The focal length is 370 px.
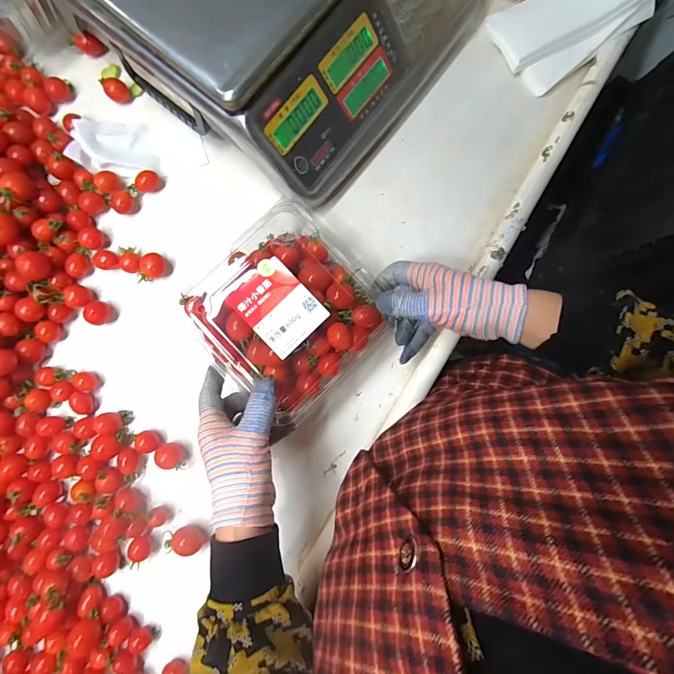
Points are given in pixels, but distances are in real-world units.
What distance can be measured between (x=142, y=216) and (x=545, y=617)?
1.544 feet

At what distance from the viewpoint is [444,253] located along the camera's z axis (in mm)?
441

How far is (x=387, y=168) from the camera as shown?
0.44 metres

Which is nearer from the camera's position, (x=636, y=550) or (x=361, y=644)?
(x=636, y=550)

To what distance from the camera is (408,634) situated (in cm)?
18.3

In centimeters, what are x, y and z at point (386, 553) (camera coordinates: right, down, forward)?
(2.8, 12.4, 22.3)

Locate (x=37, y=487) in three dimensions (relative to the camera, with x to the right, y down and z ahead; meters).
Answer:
(-0.309, 0.154, 0.382)

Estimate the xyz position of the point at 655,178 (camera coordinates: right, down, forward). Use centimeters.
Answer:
(33.3, -16.7, 39.8)

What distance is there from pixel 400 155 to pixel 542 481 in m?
0.38

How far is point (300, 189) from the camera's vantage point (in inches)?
15.02

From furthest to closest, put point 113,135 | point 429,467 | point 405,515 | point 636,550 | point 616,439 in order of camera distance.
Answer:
point 113,135, point 429,467, point 405,515, point 616,439, point 636,550

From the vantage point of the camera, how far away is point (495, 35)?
44.6cm

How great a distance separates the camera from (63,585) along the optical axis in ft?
1.22

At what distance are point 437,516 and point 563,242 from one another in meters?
0.44

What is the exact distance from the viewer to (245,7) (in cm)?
31.3

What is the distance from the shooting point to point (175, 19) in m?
0.30

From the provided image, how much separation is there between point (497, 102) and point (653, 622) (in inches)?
20.12

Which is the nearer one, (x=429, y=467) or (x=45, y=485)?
(x=429, y=467)

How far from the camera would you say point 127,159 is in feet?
1.31

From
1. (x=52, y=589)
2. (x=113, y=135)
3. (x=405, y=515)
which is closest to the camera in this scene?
(x=405, y=515)

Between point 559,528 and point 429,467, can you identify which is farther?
point 429,467

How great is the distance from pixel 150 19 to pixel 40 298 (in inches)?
11.15

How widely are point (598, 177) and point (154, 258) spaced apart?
57.9 cm
